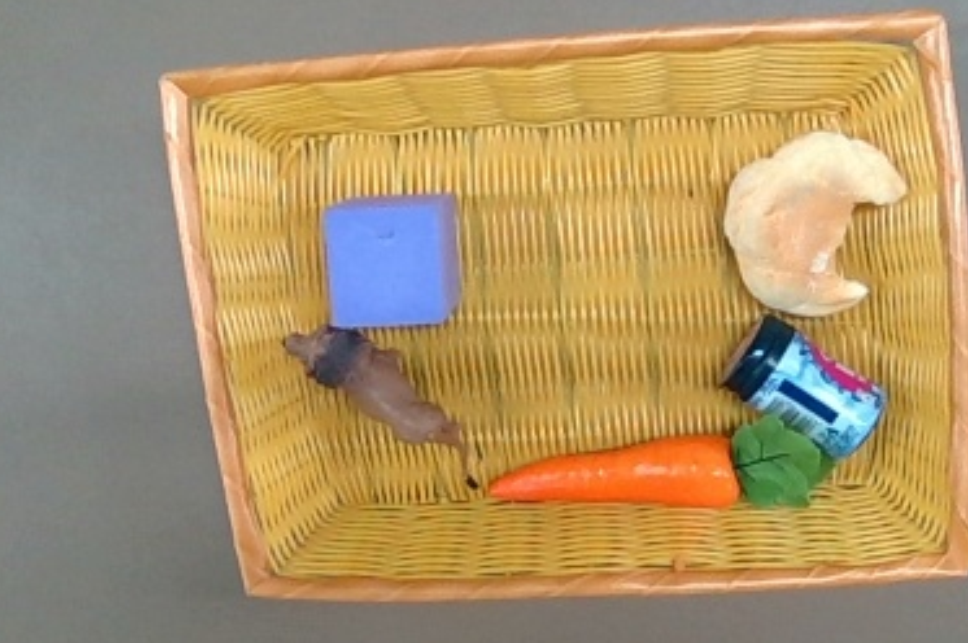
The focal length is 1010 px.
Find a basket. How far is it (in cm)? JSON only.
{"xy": [590, 154], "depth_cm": 55.1}
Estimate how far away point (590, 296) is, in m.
0.56
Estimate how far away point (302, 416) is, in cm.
56.8
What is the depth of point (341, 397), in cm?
57.9
